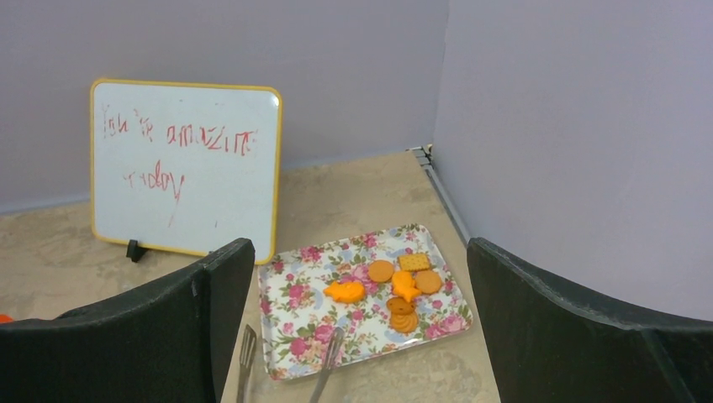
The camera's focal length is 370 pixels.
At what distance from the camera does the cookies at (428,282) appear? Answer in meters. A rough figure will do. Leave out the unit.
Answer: 0.57
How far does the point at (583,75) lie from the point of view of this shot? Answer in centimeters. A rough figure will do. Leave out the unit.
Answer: 39
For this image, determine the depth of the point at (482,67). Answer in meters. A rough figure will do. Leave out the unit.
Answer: 0.58
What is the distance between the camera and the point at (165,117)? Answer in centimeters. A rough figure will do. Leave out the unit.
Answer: 59
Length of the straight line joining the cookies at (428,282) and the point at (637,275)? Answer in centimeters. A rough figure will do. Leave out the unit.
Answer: 27
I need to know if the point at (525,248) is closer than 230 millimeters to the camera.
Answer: no
